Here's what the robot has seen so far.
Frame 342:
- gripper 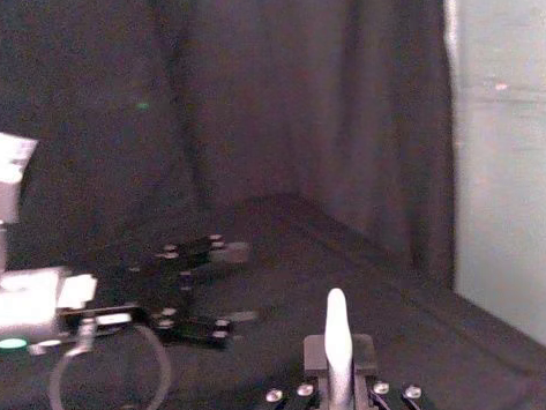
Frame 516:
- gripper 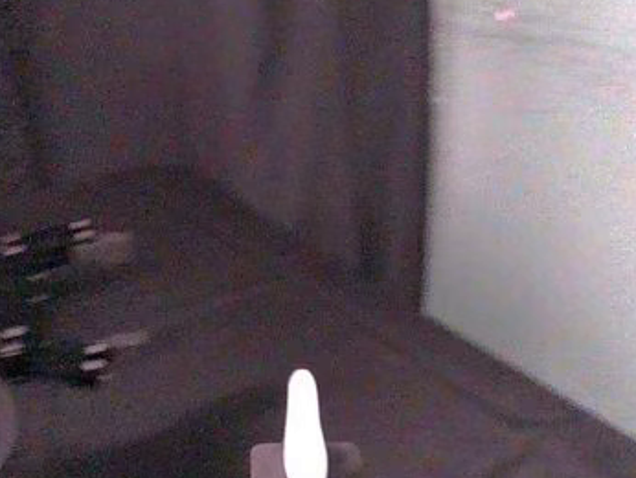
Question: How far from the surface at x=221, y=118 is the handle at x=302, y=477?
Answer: Close to 0.789 m.

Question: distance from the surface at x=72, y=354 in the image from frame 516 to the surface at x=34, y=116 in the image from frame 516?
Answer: Best guess: 0.522 m.

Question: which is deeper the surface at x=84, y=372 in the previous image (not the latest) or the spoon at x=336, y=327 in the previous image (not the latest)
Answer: I'd go with the surface at x=84, y=372 in the previous image (not the latest).

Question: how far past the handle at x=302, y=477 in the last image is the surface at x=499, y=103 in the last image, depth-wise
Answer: It's 0.710 m deeper.

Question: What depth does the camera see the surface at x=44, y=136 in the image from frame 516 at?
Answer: Around 0.824 m.

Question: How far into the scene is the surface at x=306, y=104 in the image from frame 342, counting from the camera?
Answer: It's about 0.839 m away.

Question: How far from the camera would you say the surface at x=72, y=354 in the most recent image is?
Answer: The surface at x=72, y=354 in the most recent image sits about 0.370 m away.

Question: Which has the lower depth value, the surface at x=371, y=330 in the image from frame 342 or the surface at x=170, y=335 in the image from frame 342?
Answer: It looks like the surface at x=170, y=335 in the image from frame 342 is nearer.

